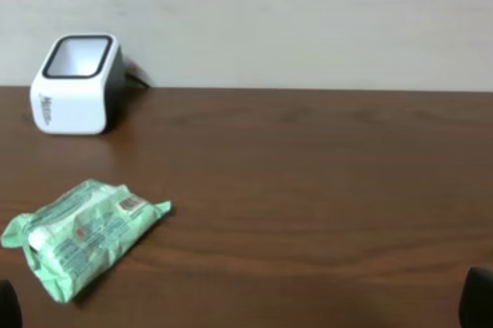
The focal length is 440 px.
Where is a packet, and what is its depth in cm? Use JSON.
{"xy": [75, 237], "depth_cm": 30.5}
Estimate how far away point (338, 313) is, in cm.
28.5
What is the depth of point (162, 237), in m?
0.35
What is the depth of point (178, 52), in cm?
59.9
